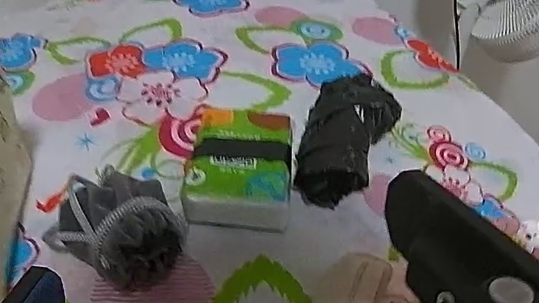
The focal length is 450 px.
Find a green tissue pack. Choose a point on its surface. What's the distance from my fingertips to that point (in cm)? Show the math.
Where the fingertips would meet: pixel (247, 260), depth ≈ 13.1 cm
Green tissue pack: pixel (237, 180), depth ≈ 22.5 cm
Ahead = object depth - fingertip depth = 22.5 - 13.1 = 9.4 cm
Right of the fingertips ≈ -0.5 cm
Down from the fingertips ≈ -1.6 cm
Total distance = √(ahead² + right² + down²) = √(9.4² + (-0.5)² + (-1.6)²) = 9.5 cm
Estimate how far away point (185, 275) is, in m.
0.210
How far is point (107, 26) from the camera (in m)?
0.430
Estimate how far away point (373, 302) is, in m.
0.171
